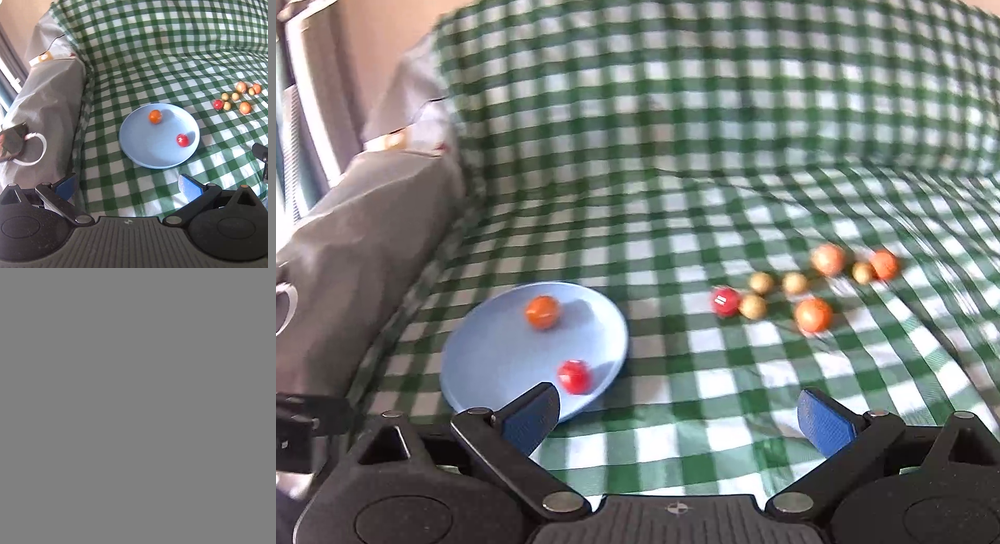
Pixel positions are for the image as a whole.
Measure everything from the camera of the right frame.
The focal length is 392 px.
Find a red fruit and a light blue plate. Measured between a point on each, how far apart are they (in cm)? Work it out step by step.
Red fruit: at (574, 377), depth ≈ 34.2 cm
Light blue plate: at (486, 360), depth ≈ 37.6 cm
Gap across the image ≈ 11.0 cm
Depth gap = 37.6 − 34.2 = 3.4 cm
Straight-line distance = √(gap across the image² + depth gap²) = √(11.0² + 3.4²) = 11.5 cm
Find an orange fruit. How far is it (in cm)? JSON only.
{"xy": [541, 311], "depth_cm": 40.4}
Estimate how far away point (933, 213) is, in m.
0.574
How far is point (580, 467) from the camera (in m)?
0.297
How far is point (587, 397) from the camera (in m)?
0.329
